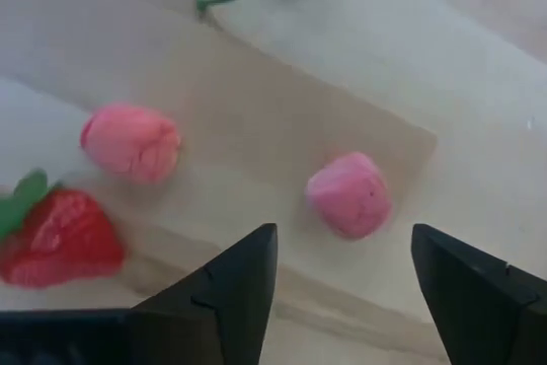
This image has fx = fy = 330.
<question>What is the fingertip distance to the red strawberry at x=64, y=247?</question>
<answer>Distance is 93 mm.</answer>
